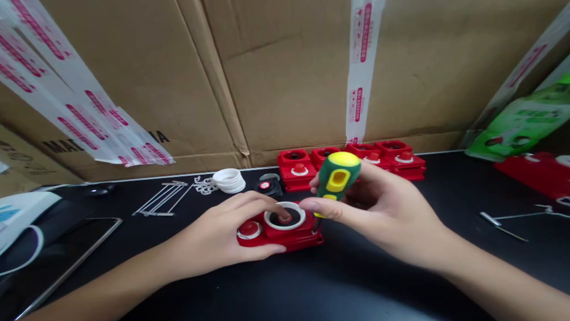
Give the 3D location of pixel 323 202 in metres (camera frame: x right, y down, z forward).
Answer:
(0.031, 0.044, 0.140)

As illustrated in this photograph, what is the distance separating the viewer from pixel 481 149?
0.416m

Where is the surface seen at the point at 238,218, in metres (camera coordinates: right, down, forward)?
(-0.051, 0.084, 0.189)

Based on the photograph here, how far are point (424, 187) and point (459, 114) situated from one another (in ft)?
0.832

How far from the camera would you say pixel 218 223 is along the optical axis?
0.596 ft

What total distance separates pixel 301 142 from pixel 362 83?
0.598ft

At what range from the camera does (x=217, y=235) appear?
6.82 inches

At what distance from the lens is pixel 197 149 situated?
0.412 metres

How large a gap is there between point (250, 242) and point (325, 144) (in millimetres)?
319

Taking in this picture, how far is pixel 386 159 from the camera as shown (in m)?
0.375

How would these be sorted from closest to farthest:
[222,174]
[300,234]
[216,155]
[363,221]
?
[363,221]
[300,234]
[222,174]
[216,155]

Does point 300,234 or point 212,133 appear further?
point 212,133

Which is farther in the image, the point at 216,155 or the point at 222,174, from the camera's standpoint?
the point at 216,155

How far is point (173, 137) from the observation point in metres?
0.383

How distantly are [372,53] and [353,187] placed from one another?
312 millimetres

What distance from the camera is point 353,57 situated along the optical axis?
32.2 centimetres

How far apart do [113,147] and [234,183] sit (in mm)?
268

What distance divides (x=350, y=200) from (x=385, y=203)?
4.8 cm

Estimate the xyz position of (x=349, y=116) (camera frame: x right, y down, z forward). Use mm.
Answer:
(136, -120, 392)

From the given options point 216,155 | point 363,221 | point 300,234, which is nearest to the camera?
point 363,221

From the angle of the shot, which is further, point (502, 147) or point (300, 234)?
point (502, 147)

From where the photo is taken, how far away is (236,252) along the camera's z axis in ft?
0.591

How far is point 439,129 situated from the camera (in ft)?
1.442
